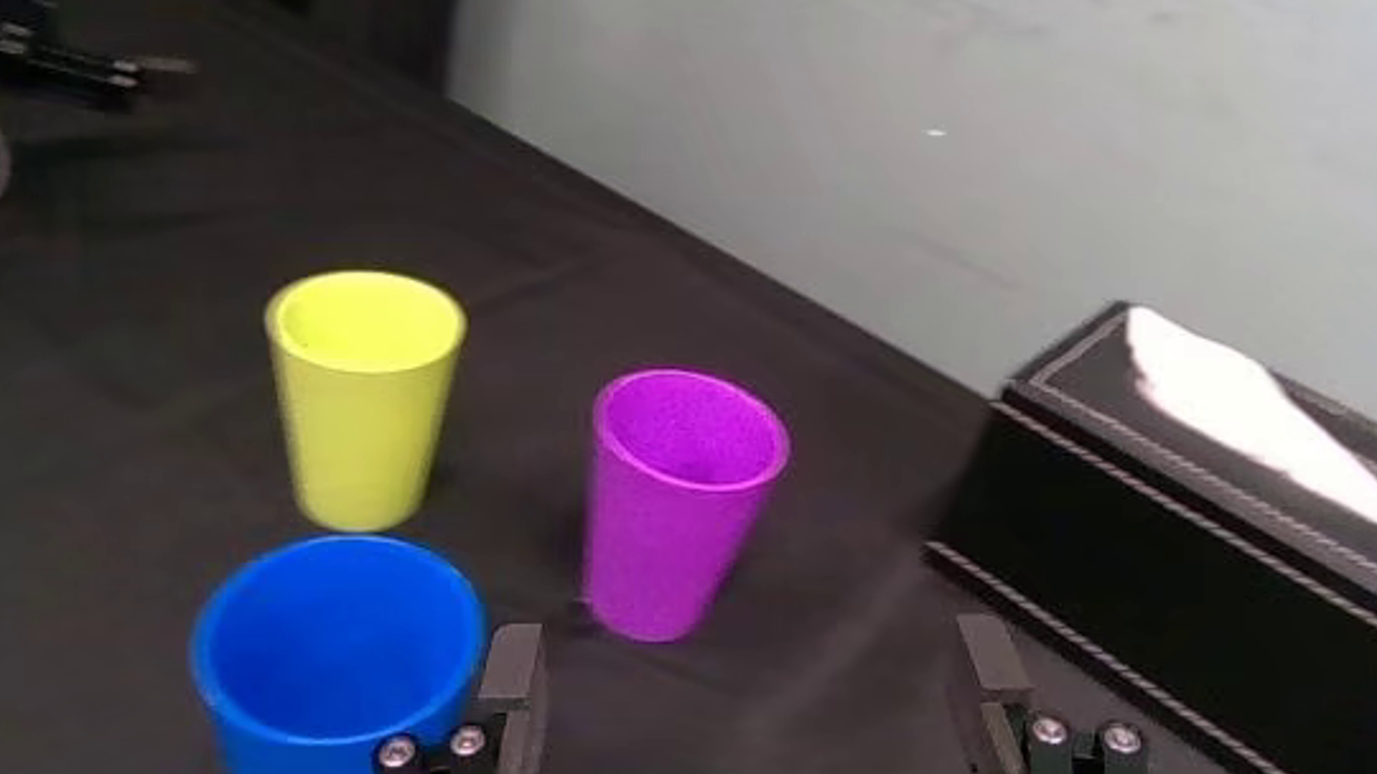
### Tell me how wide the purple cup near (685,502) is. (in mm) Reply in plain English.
To grasp the purple cup near (685,502), the gripper must open about 57 mm.

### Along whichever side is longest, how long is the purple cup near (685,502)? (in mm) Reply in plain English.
Taking its longest dimension, the purple cup near (685,502) measures about 96 mm.

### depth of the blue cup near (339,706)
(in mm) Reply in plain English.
Measured from the camera, the blue cup near (339,706) is 290 mm away.

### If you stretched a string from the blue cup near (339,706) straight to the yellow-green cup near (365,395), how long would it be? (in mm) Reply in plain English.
The distance from the blue cup near (339,706) to the yellow-green cup near (365,395) is 97 mm.

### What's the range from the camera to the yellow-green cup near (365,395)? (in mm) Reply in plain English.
The z-distance from the camera to the yellow-green cup near (365,395) is 331 mm.

